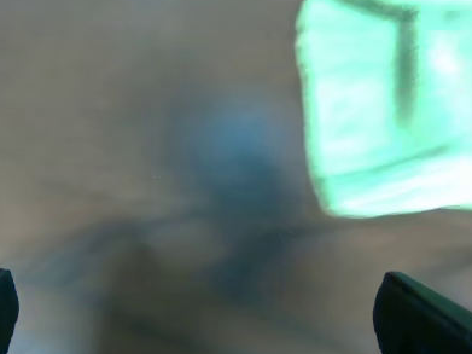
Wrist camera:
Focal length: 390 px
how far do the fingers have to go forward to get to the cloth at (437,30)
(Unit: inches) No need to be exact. 9
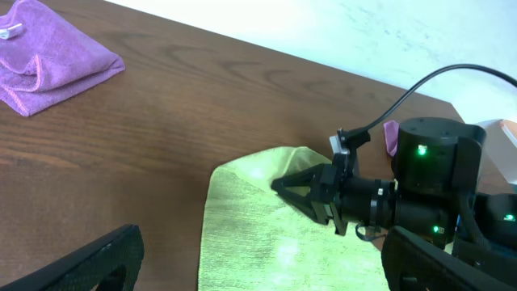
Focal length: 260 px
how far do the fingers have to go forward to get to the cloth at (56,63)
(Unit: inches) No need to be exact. 10
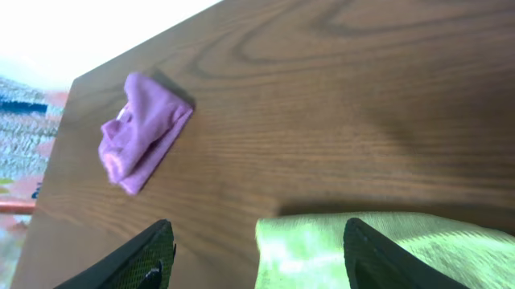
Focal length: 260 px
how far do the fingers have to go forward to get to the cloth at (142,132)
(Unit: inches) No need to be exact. 9
